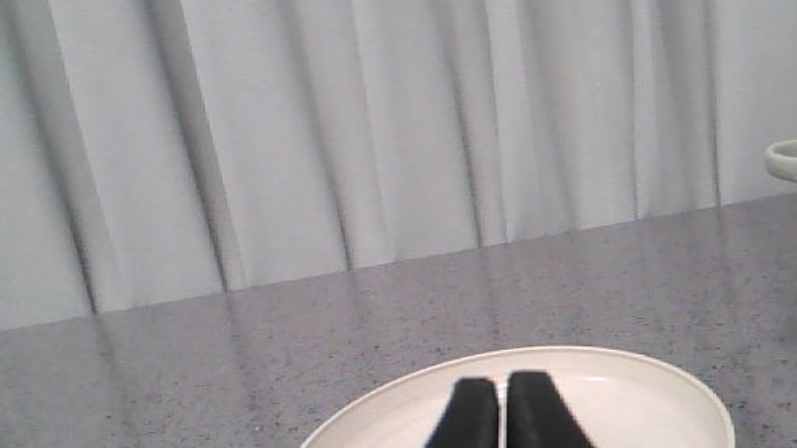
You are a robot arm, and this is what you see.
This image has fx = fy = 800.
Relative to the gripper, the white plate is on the right.
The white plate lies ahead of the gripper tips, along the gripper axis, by 0.212 metres.
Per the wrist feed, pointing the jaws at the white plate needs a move down.
